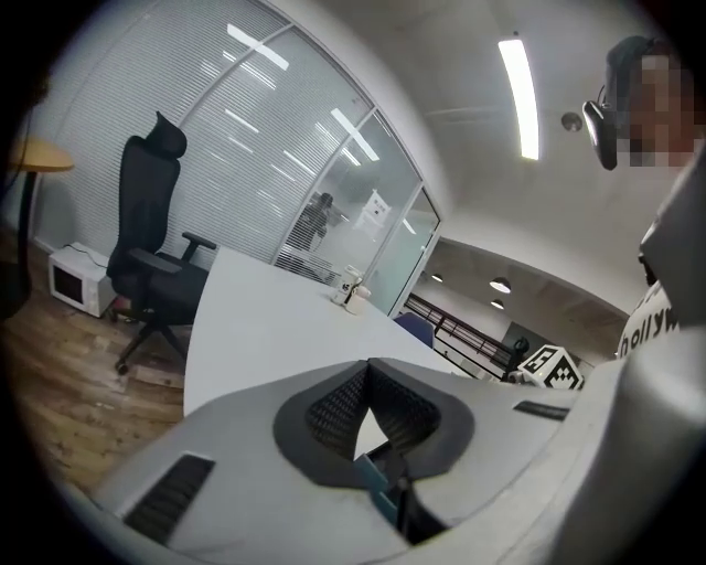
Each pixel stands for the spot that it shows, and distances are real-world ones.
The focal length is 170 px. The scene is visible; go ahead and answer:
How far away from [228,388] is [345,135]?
5.644ft

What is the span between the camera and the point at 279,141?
3.021ft

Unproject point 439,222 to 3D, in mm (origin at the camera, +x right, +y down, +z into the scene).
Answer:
(1331, -980, 2573)

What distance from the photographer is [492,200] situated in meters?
2.184

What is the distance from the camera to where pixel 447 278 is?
194.26 inches

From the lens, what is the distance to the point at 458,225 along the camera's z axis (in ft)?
8.210

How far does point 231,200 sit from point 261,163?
0.334 meters

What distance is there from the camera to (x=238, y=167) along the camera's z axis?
2.775ft

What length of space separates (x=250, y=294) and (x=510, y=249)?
2894mm

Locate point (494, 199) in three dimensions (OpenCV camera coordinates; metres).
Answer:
(2.232, -1.355, 2.162)

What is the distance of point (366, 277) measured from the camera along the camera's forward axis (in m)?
2.040

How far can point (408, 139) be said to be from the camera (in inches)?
59.28

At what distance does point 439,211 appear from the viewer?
2.384m

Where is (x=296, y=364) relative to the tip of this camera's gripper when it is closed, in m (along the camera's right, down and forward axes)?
(-0.131, 0.109, 0.177)

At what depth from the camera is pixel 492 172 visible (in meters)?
2.015

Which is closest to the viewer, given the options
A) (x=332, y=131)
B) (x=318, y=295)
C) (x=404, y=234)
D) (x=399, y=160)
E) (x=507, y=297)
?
(x=318, y=295)

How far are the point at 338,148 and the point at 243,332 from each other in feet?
4.985

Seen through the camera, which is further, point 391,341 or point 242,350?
point 391,341

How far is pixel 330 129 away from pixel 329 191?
52.8cm

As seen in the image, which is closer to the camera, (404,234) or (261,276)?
(261,276)

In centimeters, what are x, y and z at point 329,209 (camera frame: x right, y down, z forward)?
(-28.0, -63.6, 140.2)

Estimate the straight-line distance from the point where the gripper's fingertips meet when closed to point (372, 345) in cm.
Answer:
48.3

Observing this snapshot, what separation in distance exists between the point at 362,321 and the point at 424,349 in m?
0.387

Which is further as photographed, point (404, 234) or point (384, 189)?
point (404, 234)

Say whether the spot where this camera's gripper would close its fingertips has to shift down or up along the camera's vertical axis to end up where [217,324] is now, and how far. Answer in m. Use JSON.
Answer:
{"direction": "down", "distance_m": 0.031}

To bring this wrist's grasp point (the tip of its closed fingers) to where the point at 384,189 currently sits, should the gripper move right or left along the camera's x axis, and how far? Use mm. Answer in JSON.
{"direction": "right", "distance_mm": 247}

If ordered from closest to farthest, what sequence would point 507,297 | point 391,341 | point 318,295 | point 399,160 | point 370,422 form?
point 370,422, point 391,341, point 318,295, point 399,160, point 507,297
